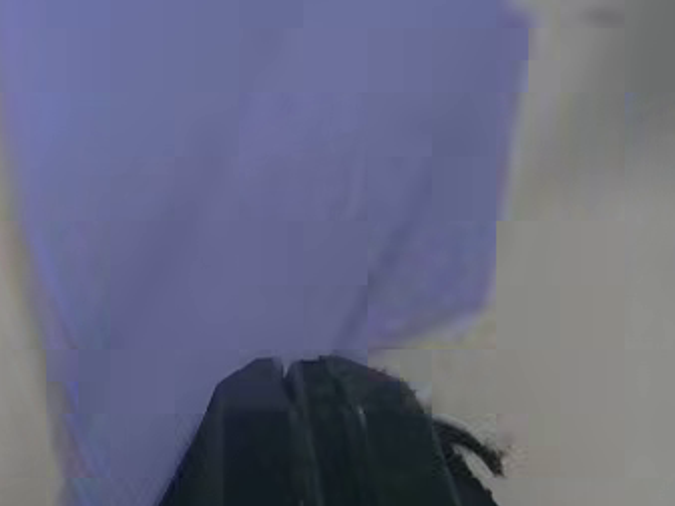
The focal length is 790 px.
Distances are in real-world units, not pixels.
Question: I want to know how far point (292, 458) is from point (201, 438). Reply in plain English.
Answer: That's roughly 0.5 in.

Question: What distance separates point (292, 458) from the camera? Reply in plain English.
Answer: It's roughly 2.6 in from the lens.

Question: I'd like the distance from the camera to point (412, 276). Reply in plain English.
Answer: Roughly 4.4 in.

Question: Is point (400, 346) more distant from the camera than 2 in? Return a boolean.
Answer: true

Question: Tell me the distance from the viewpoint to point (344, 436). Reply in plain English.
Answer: Approximately 2.7 in.

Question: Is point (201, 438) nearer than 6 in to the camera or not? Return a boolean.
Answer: true

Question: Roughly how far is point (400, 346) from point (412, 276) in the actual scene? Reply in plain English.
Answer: ~0.5 in

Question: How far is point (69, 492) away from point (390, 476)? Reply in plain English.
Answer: ~1.5 in

